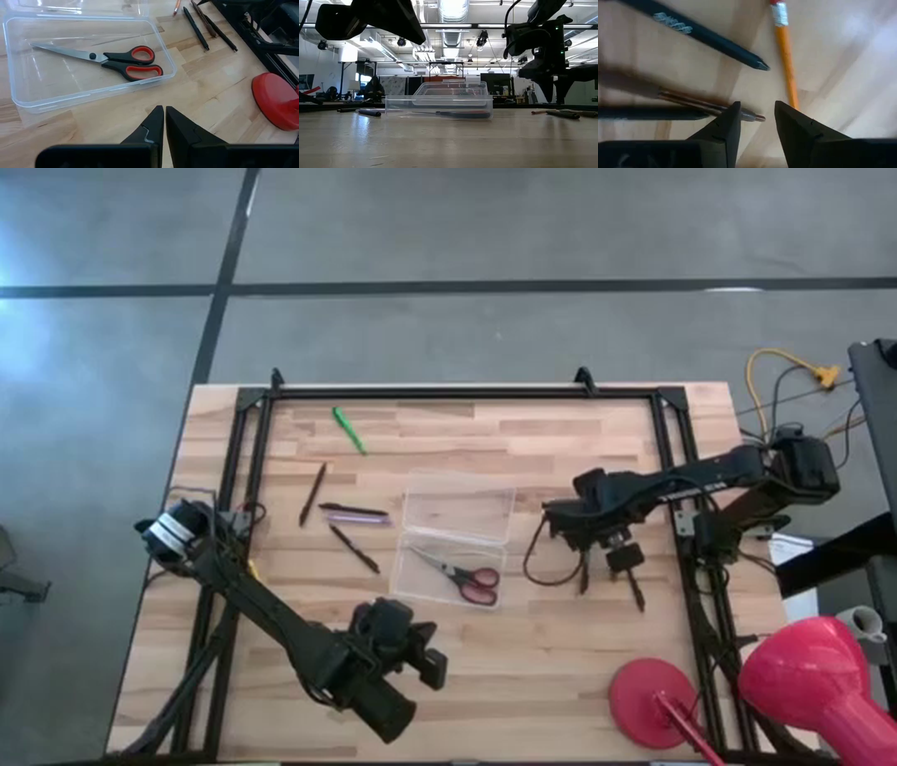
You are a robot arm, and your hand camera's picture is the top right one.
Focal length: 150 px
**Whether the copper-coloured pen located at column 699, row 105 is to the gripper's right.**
no

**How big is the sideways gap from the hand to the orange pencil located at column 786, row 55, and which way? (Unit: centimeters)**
right by 2.0 centimeters

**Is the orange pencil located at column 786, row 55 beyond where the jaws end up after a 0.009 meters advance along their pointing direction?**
yes

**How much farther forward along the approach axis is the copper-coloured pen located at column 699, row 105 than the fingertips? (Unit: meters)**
0.014 meters

